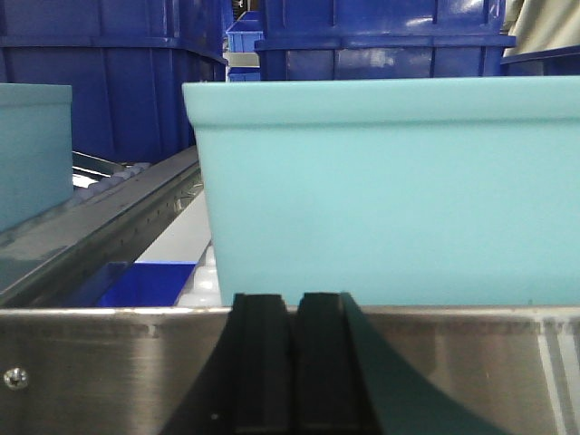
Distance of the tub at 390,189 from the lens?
8.1 in
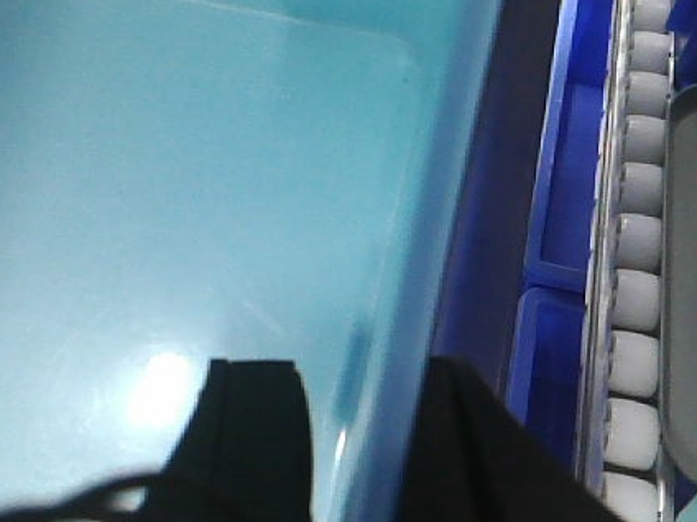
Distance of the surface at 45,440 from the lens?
9.1 in
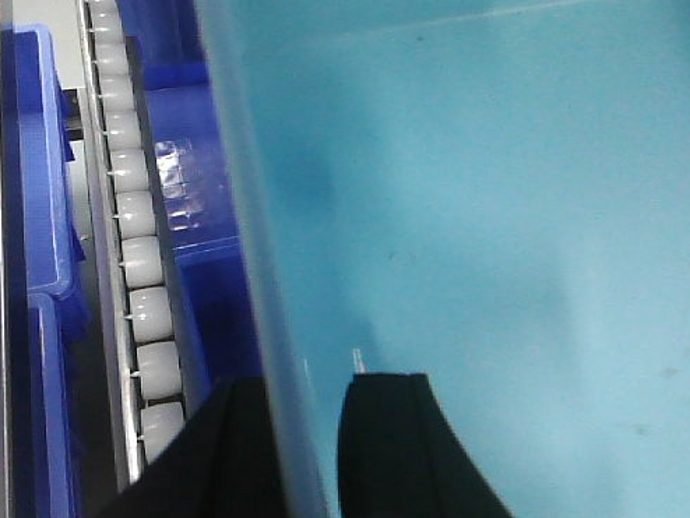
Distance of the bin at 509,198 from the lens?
8.4 in
